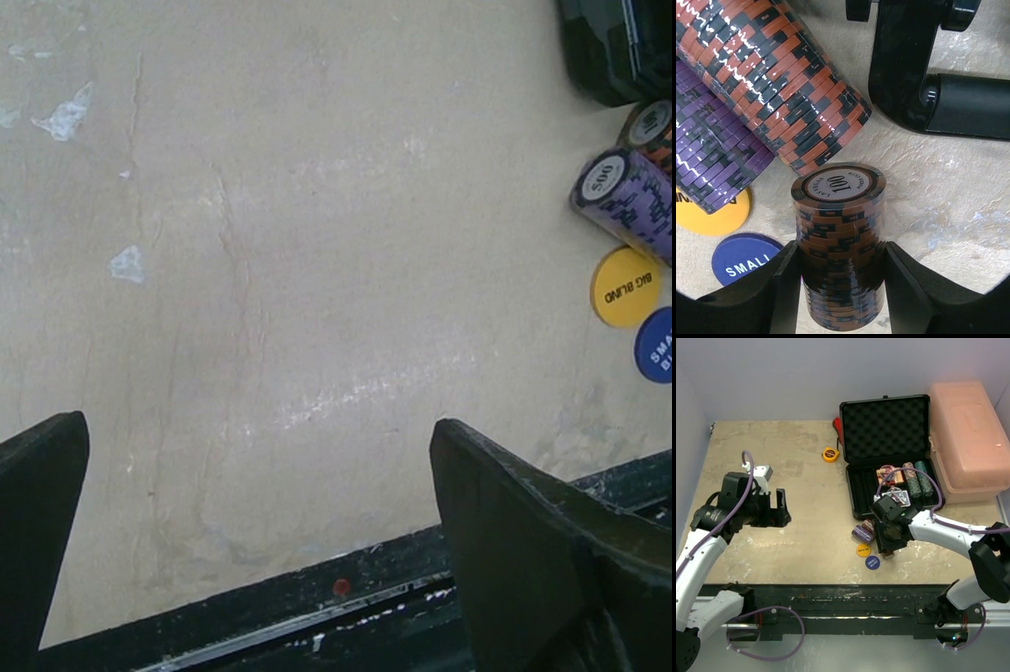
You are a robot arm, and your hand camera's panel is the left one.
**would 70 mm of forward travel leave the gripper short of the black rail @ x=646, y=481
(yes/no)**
Yes.

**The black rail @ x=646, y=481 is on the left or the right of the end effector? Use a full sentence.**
Measured against the claw, the black rail @ x=646, y=481 lies right.

